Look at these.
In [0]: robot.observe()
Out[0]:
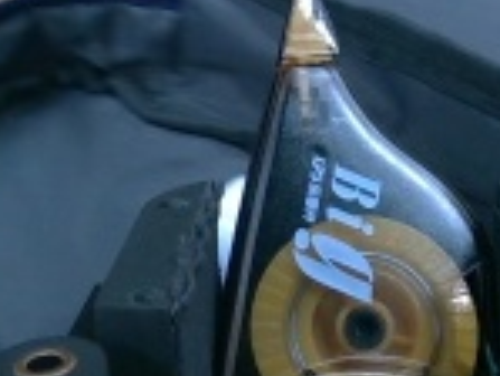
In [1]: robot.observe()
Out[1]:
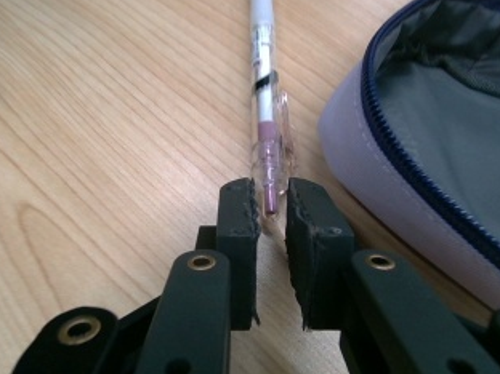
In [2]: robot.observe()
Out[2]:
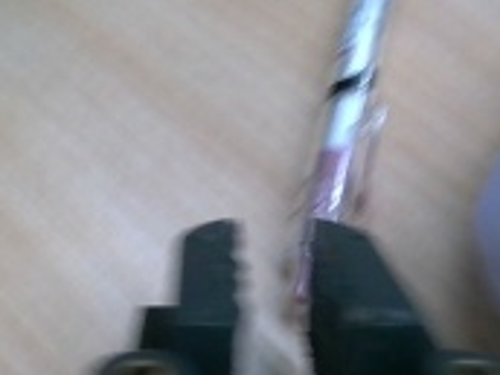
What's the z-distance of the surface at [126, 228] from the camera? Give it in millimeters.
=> About 134 millimeters from the camera.
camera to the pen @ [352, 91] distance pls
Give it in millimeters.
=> It's about 156 millimeters away.
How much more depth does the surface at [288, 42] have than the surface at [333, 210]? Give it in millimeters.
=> The surface at [288, 42] sits 41 millimeters further back.
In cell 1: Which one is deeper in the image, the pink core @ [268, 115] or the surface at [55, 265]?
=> The pink core @ [268, 115], I'd say.
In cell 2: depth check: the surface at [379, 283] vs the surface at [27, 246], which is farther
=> I think the surface at [27, 246].
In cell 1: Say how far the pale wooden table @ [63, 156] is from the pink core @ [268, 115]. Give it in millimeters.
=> Roughly 78 millimeters in a straight line.
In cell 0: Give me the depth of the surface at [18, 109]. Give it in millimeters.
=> Close to 206 millimeters.
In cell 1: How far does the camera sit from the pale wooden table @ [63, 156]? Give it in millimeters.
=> Close to 126 millimeters.
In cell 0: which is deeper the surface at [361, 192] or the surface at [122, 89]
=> That's the surface at [122, 89].
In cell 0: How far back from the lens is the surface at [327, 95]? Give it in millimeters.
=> The depth is 96 millimeters.
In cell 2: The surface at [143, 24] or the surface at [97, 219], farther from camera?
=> I'd go with the surface at [143, 24].
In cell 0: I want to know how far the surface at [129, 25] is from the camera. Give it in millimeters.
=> 207 millimeters, roughly.
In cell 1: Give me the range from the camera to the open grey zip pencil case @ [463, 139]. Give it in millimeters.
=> Roughly 131 millimeters from the viewpoint.
